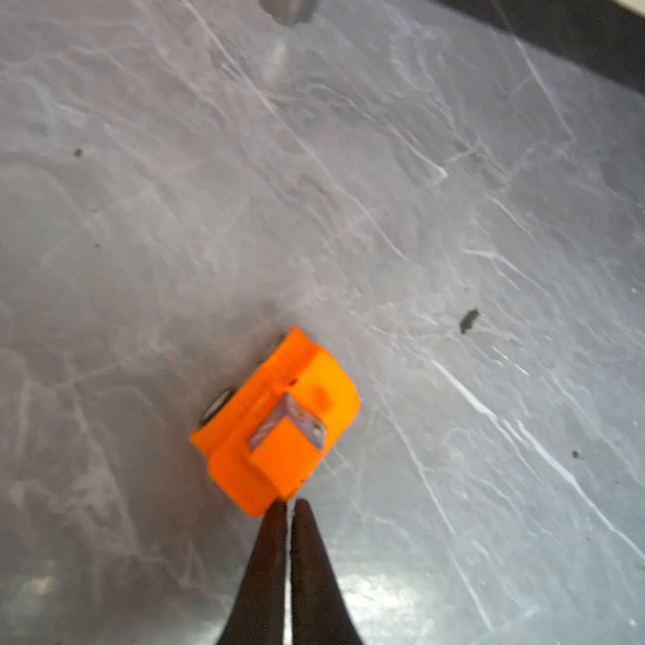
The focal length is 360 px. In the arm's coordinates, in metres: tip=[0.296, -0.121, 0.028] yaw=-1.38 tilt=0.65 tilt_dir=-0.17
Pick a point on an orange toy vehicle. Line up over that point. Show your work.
Orange toy vehicle: pixel (267, 431)
Spot straight below the gripper: (271, 499)
Error right in the image ≈ -0.009 m
Error up in the image ≈ 0.024 m
Image right, in the arm's axes = (cos(yaw), sin(yaw)) = (cos(-1.38), sin(-1.38)) = (0.190, -0.982)
Image up, in the arm's axes = (-sin(yaw), cos(yaw)) = (0.982, 0.190)
Move = error right × image right + error up × image up = -0.009 × (0.190, -0.982) + 0.024 × (0.982, 0.190) = (0.022, 0.013) m
Target = tip + move = (0.296, -0.121) + (0.022, 0.013) = (0.318, -0.108) m
Distance to move = √(0.022² + 0.013²) = 0.026 m
Already lined up (within 0.02 m)? 0.026 ≥ 0.02, so no
